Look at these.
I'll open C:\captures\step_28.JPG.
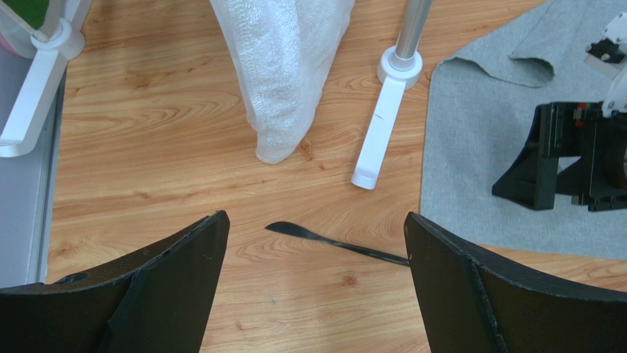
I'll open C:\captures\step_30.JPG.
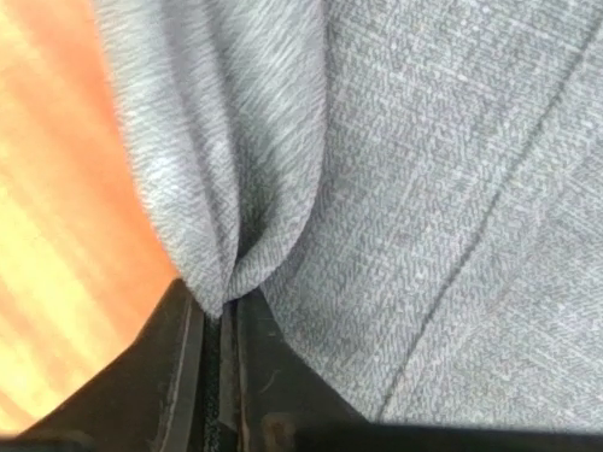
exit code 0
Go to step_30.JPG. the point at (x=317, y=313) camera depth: 15 centimetres.
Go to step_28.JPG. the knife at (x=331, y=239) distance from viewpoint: 38 centimetres.
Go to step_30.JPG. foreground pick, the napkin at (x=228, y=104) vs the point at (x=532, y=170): The napkin at (x=228, y=104).
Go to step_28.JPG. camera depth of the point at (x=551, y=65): 46 centimetres.
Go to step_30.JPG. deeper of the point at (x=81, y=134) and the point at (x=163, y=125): The point at (x=81, y=134).
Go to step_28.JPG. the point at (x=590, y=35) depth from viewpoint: 47 centimetres.
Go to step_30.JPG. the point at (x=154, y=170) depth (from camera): 12 centimetres.
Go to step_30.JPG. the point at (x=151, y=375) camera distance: 9 centimetres.
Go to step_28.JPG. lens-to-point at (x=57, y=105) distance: 45 centimetres.
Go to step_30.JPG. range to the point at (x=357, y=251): 15 centimetres.
